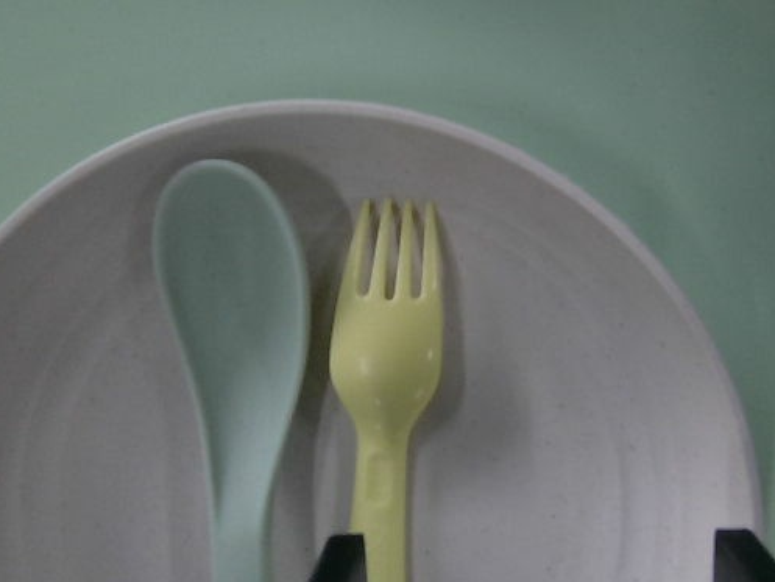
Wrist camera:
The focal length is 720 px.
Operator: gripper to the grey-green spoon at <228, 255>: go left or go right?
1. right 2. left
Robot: 2
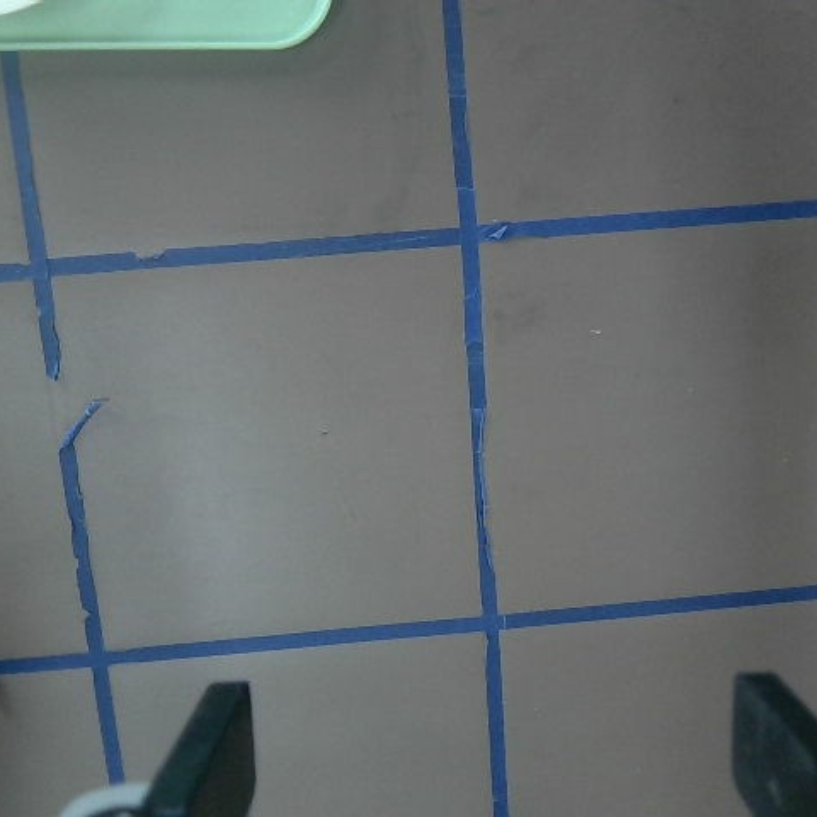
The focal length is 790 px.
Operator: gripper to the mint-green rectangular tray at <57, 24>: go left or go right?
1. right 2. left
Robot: 2
